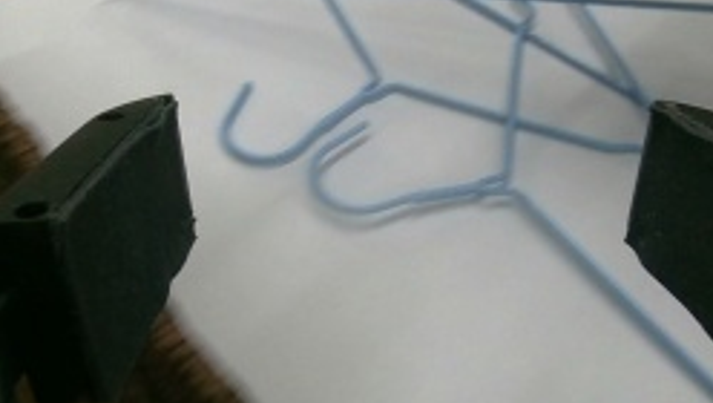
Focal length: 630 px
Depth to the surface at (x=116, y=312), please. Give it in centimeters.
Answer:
8.4 centimeters
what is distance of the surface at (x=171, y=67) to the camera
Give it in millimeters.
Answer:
368 millimeters
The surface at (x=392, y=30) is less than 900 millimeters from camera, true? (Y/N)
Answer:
Y
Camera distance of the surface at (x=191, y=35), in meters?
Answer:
0.387 meters
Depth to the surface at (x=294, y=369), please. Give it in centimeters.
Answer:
25.8 centimeters
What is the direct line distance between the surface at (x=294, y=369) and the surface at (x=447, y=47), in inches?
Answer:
8.9 inches
